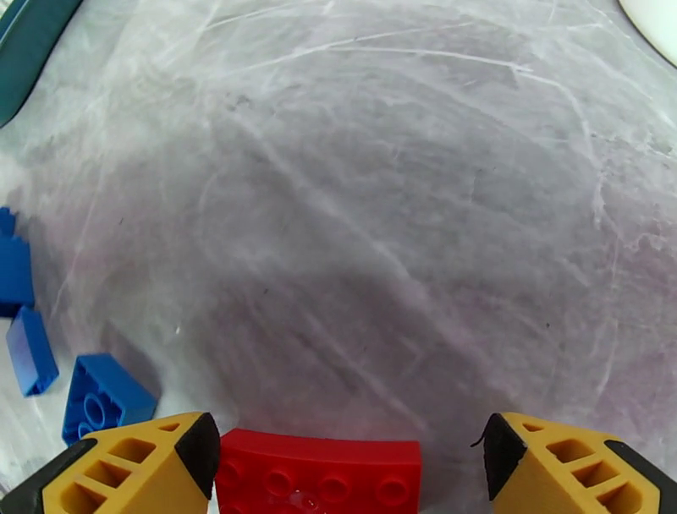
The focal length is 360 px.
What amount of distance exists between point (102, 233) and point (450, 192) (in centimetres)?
14.5

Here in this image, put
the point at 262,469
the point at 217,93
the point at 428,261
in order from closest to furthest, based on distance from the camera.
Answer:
the point at 262,469
the point at 428,261
the point at 217,93

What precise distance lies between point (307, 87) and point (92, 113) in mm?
130

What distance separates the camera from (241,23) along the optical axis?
0.449 ft

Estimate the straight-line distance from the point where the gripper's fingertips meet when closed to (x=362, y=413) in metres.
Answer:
0.017

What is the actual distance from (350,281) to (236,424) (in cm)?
6.5

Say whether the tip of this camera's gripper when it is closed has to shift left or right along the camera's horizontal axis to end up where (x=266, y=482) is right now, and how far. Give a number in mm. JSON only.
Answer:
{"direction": "left", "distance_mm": 25}

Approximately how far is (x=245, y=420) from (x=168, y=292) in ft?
0.181

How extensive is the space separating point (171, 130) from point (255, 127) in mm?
42

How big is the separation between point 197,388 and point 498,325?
0.106 metres

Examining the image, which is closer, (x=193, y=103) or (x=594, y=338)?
(x=594, y=338)

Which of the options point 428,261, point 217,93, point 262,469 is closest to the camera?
point 262,469

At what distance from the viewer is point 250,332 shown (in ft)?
0.378

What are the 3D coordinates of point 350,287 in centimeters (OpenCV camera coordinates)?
(0.1, 0.9, 11.2)

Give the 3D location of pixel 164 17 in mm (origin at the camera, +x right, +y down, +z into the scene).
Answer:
(-108, -143, 149)

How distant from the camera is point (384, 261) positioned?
11.2 cm

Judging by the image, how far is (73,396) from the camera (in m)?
0.099

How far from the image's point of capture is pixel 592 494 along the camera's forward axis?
44 mm

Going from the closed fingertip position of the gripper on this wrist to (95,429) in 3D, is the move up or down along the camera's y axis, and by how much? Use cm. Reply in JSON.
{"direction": "down", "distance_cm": 1.8}

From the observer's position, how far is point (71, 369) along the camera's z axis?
12.6 centimetres

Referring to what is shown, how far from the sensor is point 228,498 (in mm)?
87

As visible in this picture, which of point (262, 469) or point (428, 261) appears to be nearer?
point (262, 469)

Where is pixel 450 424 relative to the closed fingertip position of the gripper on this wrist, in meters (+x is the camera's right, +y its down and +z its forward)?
(0.031, 0.004, 0.012)

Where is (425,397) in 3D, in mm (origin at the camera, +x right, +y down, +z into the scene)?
(25, 43, 104)

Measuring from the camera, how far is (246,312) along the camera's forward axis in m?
0.116

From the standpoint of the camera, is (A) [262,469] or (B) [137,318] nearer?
(A) [262,469]

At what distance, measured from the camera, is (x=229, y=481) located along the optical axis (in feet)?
0.287
